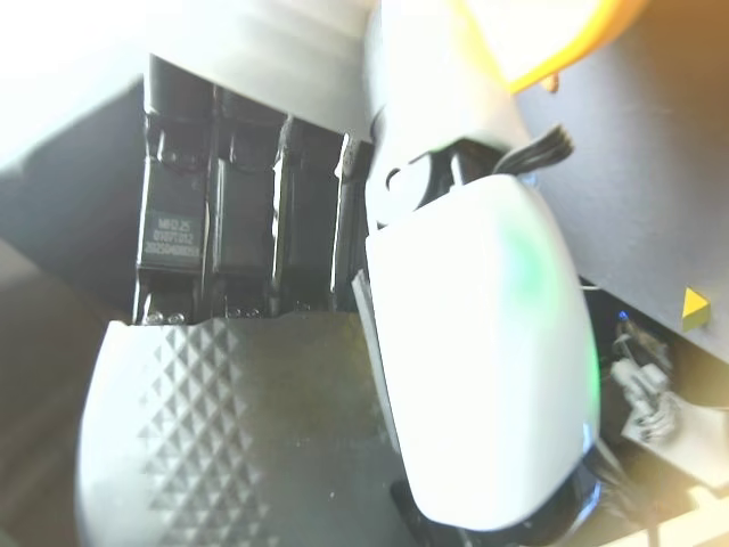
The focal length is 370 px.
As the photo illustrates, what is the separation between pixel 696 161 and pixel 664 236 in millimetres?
109

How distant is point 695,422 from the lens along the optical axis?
854 mm

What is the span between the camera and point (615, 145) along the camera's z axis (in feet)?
1.186

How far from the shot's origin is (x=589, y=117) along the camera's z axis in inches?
15.03

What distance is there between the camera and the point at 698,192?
0.935 ft

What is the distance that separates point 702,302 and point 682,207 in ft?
0.339

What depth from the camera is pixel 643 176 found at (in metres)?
0.345

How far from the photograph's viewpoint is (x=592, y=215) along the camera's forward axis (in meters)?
0.497

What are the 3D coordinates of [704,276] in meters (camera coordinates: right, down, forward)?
(0.321, -0.017, 0.328)

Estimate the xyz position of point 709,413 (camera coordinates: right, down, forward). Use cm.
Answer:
(79.2, 27.5, 79.1)

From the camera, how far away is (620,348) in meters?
1.037

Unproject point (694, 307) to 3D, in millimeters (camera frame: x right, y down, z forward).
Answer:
(328, 13, 347)

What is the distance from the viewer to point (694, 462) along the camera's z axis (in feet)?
2.889

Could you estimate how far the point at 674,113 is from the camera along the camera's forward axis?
0.269 m

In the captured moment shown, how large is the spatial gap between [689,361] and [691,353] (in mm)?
30

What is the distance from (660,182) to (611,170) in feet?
0.250
